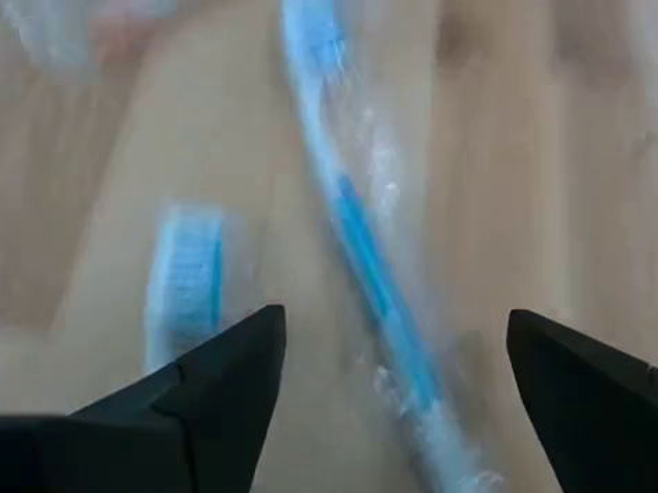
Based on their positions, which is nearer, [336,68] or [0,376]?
[0,376]

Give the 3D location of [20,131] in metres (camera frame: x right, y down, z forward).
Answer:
(-0.081, -0.030, 0.123)

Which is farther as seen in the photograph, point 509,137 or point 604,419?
point 509,137

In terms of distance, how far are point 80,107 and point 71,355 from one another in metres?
0.067

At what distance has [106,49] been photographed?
0.134 m

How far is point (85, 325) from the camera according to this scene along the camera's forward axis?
0.355ft

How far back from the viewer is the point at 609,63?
0.519 ft

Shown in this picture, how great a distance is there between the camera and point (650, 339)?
124 mm

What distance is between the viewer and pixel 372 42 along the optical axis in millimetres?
147

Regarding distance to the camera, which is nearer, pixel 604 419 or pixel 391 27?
pixel 604 419

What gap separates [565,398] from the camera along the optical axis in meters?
0.080

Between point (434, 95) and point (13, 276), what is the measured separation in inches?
4.94

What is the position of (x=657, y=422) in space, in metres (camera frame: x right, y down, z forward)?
(0.045, 0.024, 0.059)

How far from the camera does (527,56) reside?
0.154 metres

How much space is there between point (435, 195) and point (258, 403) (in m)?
0.077

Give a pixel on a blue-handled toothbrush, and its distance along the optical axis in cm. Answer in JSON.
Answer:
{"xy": [370, 261], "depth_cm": 12.1}

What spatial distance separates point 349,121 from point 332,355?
6.9 cm

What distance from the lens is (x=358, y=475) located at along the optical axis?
0.104 meters
